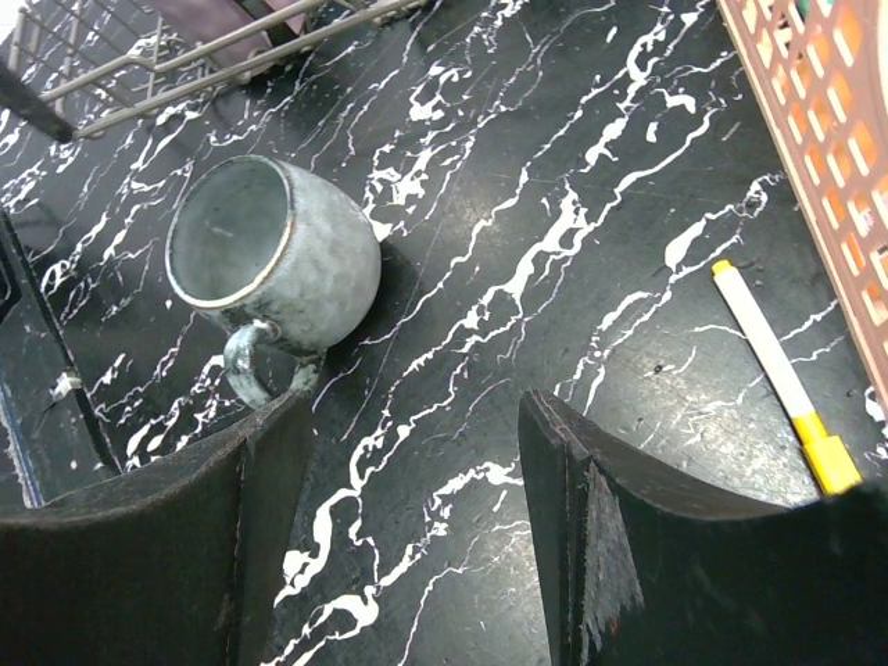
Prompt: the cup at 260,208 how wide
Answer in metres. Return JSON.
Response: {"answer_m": 0.094}

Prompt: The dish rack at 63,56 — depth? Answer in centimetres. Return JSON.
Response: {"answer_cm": 56.1}

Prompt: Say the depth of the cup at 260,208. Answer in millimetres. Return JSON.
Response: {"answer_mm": 288}

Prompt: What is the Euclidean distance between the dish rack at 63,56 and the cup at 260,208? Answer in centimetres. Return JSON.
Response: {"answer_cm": 46.3}

